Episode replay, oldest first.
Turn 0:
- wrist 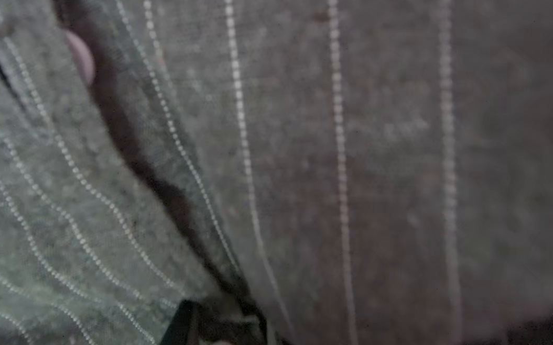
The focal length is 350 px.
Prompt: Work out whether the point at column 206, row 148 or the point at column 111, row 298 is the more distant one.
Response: point at column 111, row 298

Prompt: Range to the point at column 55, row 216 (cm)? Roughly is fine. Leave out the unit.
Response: 8

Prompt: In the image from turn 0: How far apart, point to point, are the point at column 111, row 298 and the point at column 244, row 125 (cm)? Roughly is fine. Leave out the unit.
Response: 6

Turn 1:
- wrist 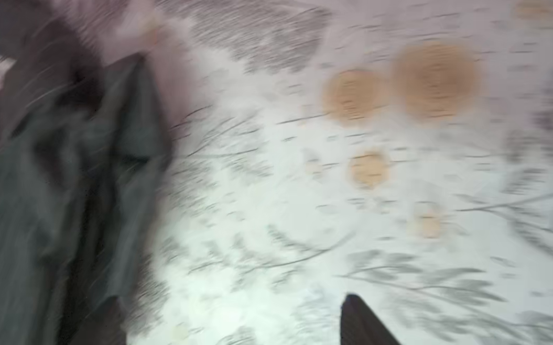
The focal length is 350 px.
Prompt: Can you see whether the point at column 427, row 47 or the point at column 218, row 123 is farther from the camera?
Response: point at column 218, row 123

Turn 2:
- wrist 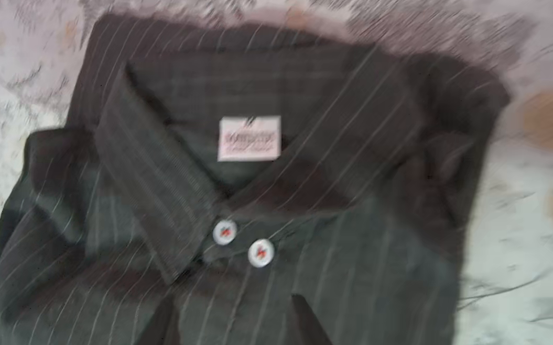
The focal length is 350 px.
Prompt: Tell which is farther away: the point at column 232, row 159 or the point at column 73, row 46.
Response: point at column 73, row 46

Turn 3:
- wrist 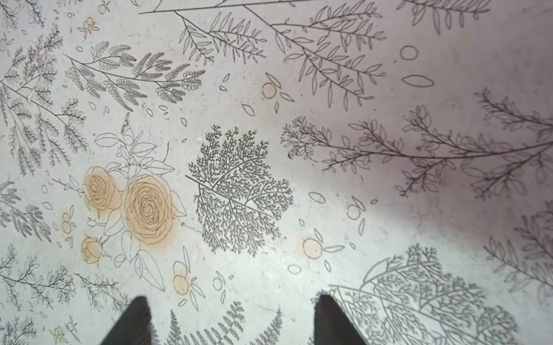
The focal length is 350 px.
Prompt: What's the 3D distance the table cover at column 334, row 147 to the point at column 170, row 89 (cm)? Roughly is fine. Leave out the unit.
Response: 10

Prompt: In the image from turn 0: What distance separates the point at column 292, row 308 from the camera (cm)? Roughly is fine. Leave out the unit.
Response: 8

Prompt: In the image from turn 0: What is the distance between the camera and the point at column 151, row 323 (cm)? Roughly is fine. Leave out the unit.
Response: 10

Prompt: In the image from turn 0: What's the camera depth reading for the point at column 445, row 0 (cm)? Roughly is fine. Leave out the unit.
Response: 5

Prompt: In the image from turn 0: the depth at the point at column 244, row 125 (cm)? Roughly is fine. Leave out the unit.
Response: 7

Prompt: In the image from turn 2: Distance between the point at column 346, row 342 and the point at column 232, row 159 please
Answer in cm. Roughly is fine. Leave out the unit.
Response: 9

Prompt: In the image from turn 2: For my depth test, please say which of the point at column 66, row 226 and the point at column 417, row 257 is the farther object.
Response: point at column 66, row 226

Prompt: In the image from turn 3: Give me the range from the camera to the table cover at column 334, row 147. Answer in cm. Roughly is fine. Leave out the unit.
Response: 16

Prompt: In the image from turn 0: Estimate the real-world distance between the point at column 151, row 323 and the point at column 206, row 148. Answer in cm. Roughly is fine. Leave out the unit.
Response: 6

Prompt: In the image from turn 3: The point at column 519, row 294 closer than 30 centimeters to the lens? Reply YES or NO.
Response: YES.

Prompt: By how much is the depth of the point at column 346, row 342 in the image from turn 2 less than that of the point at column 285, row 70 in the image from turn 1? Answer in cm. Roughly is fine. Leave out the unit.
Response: 3

